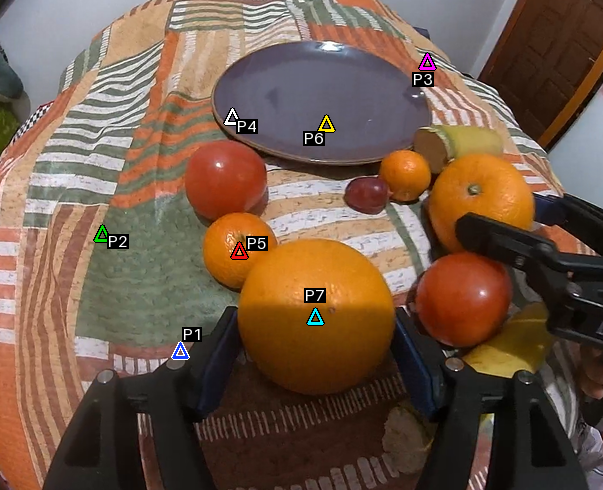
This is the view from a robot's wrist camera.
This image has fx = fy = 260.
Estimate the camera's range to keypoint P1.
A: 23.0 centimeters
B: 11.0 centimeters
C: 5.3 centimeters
B
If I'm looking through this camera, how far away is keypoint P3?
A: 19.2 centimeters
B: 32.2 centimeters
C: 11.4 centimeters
B
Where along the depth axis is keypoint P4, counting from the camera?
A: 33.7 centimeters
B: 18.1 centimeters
B
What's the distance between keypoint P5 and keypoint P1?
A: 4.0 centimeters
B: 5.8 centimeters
B
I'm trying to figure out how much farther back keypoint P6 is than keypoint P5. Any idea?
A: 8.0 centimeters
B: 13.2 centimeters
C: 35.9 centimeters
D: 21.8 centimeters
A
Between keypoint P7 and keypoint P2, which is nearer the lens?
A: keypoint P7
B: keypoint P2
A
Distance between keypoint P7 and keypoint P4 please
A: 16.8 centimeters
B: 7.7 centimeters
A
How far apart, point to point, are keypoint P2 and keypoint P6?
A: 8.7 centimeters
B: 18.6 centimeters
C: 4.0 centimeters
B
